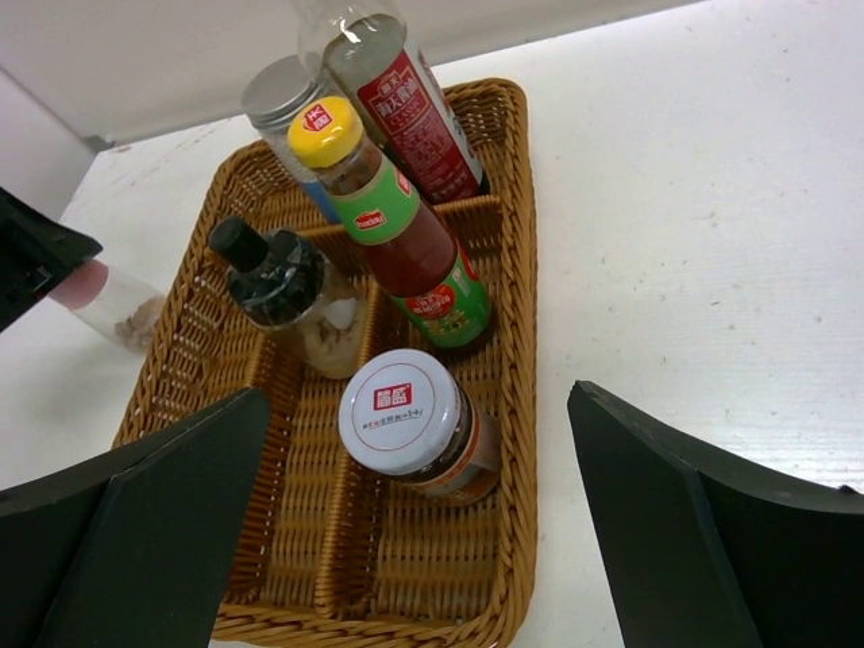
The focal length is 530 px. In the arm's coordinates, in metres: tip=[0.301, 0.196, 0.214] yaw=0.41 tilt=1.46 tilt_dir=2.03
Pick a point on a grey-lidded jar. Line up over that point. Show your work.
Grey-lidded jar: pixel (280, 88)
Going straight down, the gripper lands at: (526, 509)
Gap right in the picture: about -0.107 m
Gap up in the picture: about 0.244 m
Picture right, in the arm's axes = (cos(yaw), sin(yaw)) = (cos(0.41), sin(0.41)) = (0.917, 0.399)
Picture up, in the arm's axes = (-sin(yaw), cos(yaw)) = (-0.399, 0.917)
Move = gap right * picture right + gap up * picture up = -0.107 * (0.917, 0.399) + 0.244 * (-0.399, 0.917) = (-0.195, 0.181) m
Goal = tip + move = (0.301, 0.196) + (-0.195, 0.181) = (0.106, 0.377) m
Length of the move = sqrt((-0.195)^2 + 0.181^2) = 0.266 m
Lined up already (within 0.02 m)? 0.266 >= 0.02, so no
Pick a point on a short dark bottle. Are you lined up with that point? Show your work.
Short dark bottle: pixel (277, 284)
Going straight down, the gripper lands at: (526, 509)
Gap right in the picture: about -0.118 m
Gap up in the picture: about 0.124 m
Picture right, in the arm's axes = (cos(yaw), sin(yaw)) = (cos(0.41), sin(0.41)) = (0.917, 0.399)
Picture up, in the arm's axes = (-sin(yaw), cos(yaw)) = (-0.399, 0.917)
Move = gap right * picture right + gap up * picture up = -0.118 * (0.917, 0.399) + 0.124 * (-0.399, 0.917) = (-0.158, 0.067) m
Goal = tip + move = (0.301, 0.196) + (-0.158, 0.067) = (0.143, 0.263) m
Length of the move = sqrt((-0.158)^2 + 0.067^2) = 0.172 m
Lined up (within 0.02 m)? 0.172 >= 0.02, so no
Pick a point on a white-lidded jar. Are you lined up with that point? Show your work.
White-lidded jar: pixel (398, 407)
Going straight down, the gripper lands at: (526, 509)
Gap right in the picture: about -0.046 m
Gap up in the picture: about 0.042 m
Picture right, in the arm's axes = (cos(yaw), sin(yaw)) = (cos(0.41), sin(0.41)) = (0.917, 0.399)
Picture up, in the arm's axes = (-sin(yaw), cos(yaw)) = (-0.399, 0.917)
Move = gap right * picture right + gap up * picture up = -0.046 * (0.917, 0.399) + 0.042 * (-0.399, 0.917) = (-0.059, 0.020) m
Goal = tip + move = (0.301, 0.196) + (-0.059, 0.020) = (0.242, 0.216) m
Length of the move = sqrt((-0.059)^2 + 0.020^2) = 0.062 m
Lined up (within 0.02 m)? 0.062 >= 0.02, so no
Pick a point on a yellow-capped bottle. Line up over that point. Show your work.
Yellow-capped bottle: pixel (393, 230)
Going straight down, the gripper lands at: (526, 509)
Gap right in the picture: about -0.036 m
Gap up in the picture: about 0.120 m
Picture right, in the arm's axes = (cos(yaw), sin(yaw)) = (cos(0.41), sin(0.41)) = (0.917, 0.399)
Picture up, in the arm's axes = (-sin(yaw), cos(yaw)) = (-0.399, 0.917)
Move = gap right * picture right + gap up * picture up = -0.036 * (0.917, 0.399) + 0.120 * (-0.399, 0.917) = (-0.081, 0.096) m
Goal = tip + move = (0.301, 0.196) + (-0.081, 0.096) = (0.220, 0.292) m
Length of the move = sqrt((-0.081)^2 + 0.096^2) = 0.126 m
Lined up already (within 0.02 m)? 0.126 >= 0.02, so no
